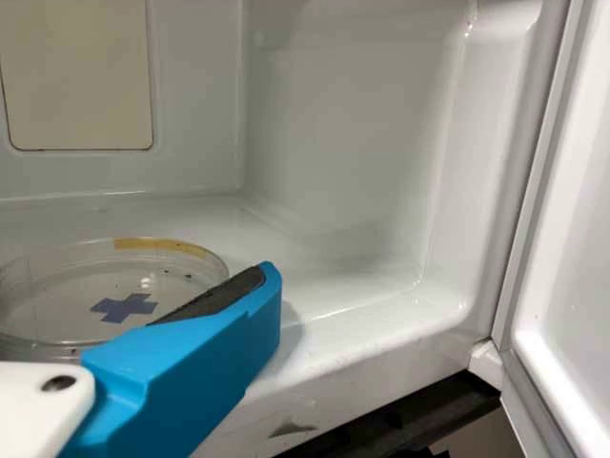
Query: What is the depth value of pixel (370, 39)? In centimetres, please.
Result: Roughly 24.1 cm.
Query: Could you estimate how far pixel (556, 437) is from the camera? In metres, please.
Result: It's roughly 0.139 m from the lens.
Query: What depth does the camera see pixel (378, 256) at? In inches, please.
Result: 10.0 in.
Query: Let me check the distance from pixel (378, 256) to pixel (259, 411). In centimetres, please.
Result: Just about 12.6 cm.
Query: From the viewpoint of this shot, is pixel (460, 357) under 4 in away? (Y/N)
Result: N.
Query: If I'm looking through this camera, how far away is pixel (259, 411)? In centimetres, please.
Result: 15.5 cm, roughly.
